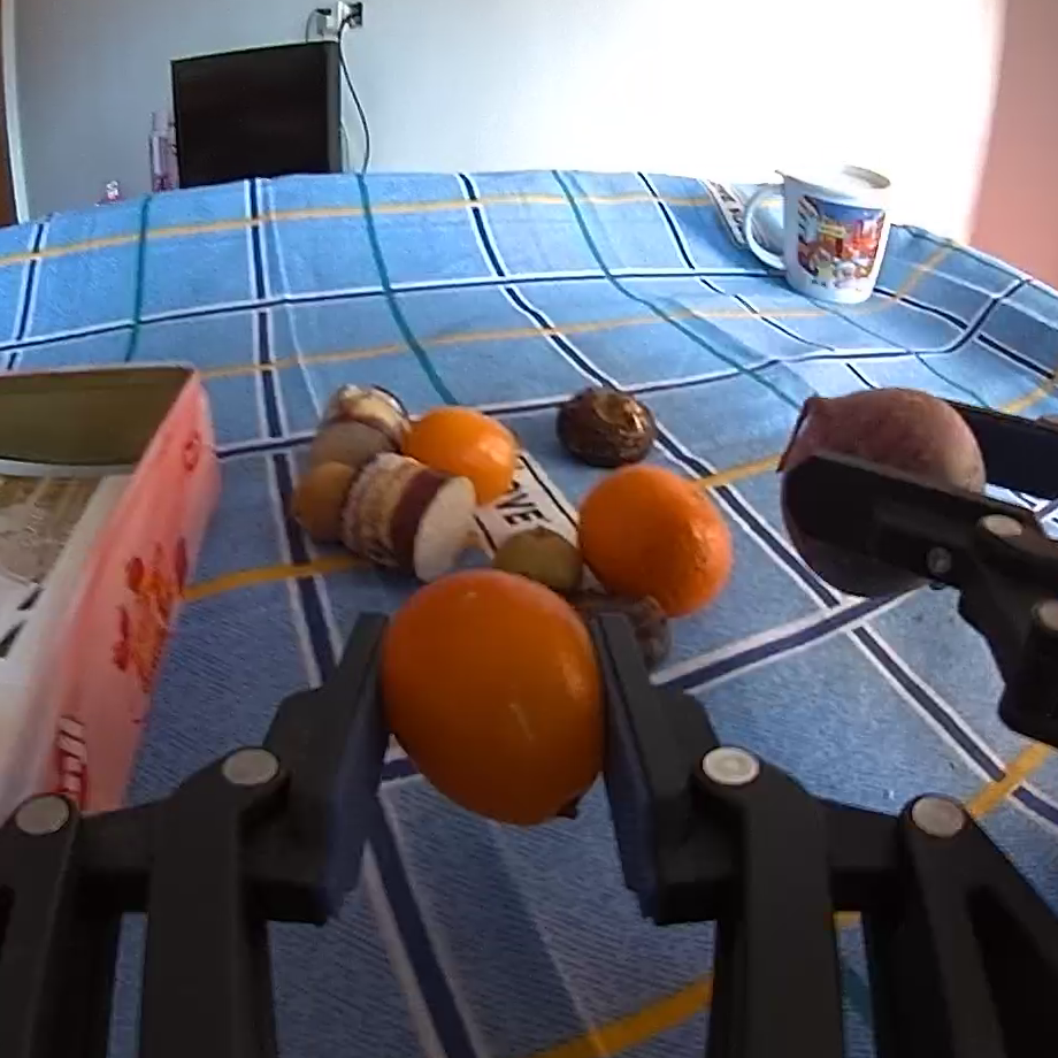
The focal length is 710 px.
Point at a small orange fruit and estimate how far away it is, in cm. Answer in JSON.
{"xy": [488, 658], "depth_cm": 9.5}
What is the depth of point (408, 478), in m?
0.21
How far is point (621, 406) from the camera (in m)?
0.27
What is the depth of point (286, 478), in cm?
25.7
